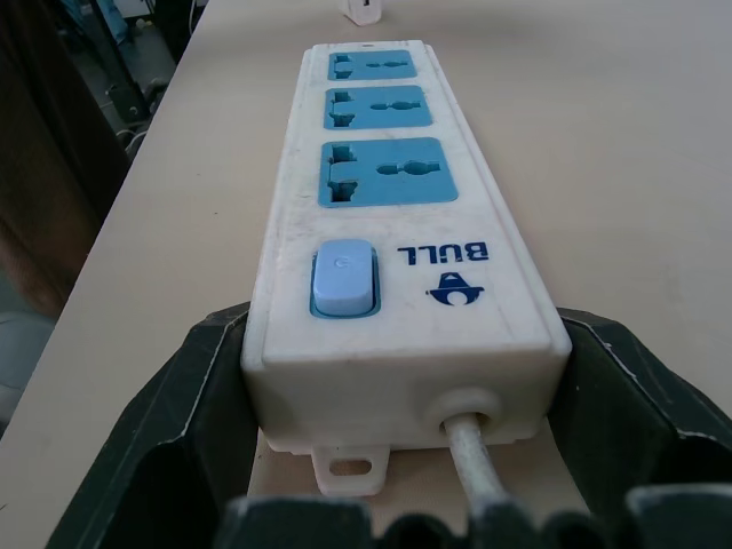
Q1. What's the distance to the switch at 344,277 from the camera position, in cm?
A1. 8.1 cm from the camera.

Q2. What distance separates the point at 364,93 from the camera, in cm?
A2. Depth: 15.1 cm.

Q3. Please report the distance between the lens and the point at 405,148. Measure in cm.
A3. Depth: 12.2 cm.

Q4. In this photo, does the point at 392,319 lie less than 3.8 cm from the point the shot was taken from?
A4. no

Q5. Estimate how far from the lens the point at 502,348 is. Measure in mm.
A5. I'd say 73 mm.

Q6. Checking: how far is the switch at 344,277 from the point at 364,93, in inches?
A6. Just about 3.7 in.

